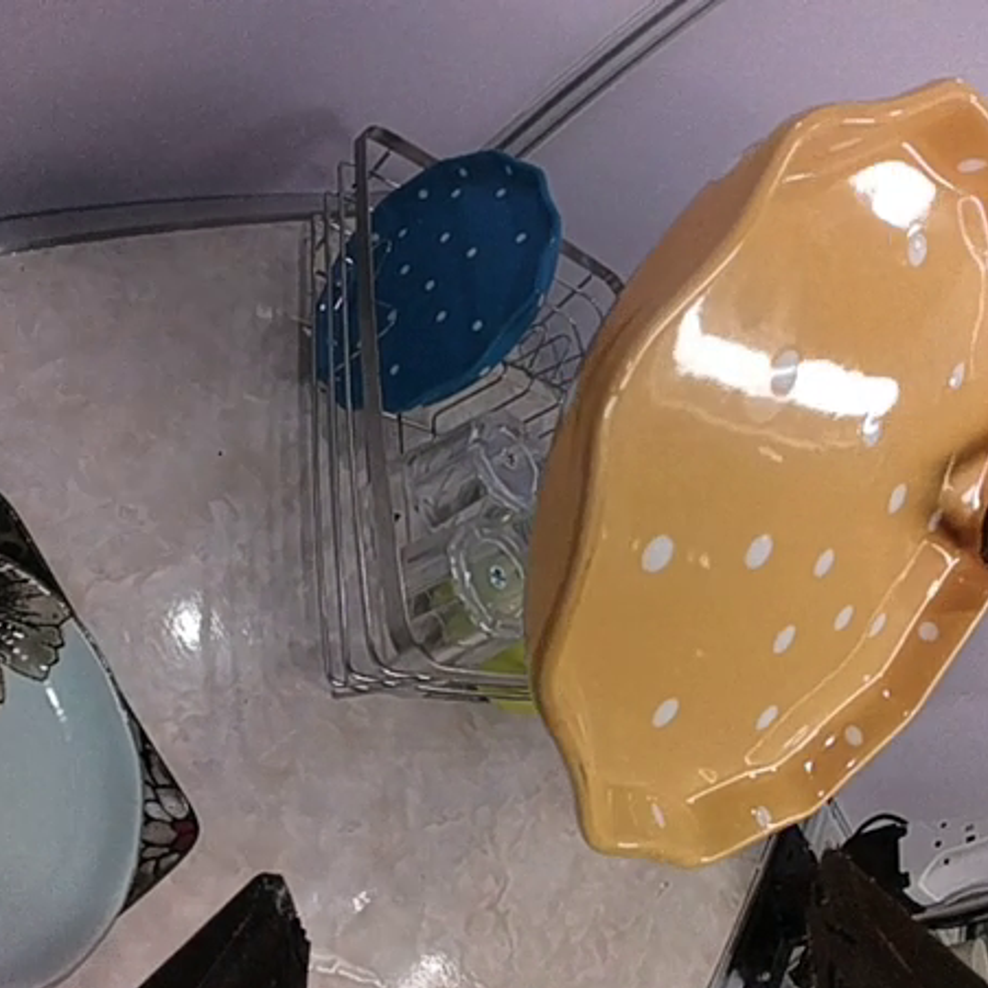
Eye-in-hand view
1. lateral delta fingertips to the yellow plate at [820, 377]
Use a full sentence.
Compared with the fingertips, the yellow plate sits off to the side by 2.2 inches right.
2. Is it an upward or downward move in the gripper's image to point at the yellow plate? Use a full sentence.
In the camera picture, the vertical way to aim at the yellow plate is up.
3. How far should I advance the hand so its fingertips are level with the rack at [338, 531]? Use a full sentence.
In the gripper's forward direction, the gap from the tips to the rack measures 14.2 inches.
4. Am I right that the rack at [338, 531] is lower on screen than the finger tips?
No.
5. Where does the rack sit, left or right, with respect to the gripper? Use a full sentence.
To reach the rack, the hand has to go left.
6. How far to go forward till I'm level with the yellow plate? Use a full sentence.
Counting only the direction the gripper points, the yellow plate is ahead of the jaw tips by 3.3 inches.
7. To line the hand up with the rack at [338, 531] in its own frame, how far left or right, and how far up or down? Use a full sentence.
To center the rack at [338, 531] on the tool axis, the gripper moves 5.0 inches left and 4.8 inches down.
